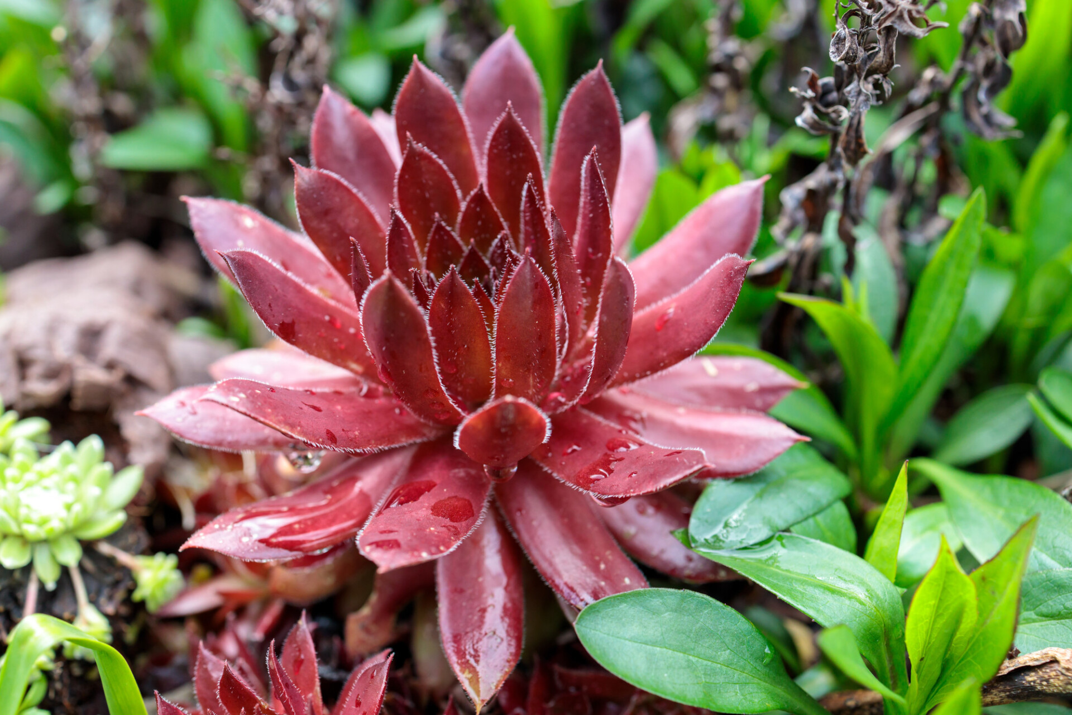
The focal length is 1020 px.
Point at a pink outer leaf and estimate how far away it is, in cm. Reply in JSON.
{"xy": [326, 416], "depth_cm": 16.9}
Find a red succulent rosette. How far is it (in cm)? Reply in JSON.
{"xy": [483, 349], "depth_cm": 17.0}
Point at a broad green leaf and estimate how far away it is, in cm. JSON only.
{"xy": [937, 303], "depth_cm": 20.0}
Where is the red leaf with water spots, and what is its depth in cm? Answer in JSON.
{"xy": [305, 513], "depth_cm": 17.3}
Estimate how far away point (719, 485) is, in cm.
18.0
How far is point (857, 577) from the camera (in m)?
0.163
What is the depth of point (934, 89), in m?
0.215
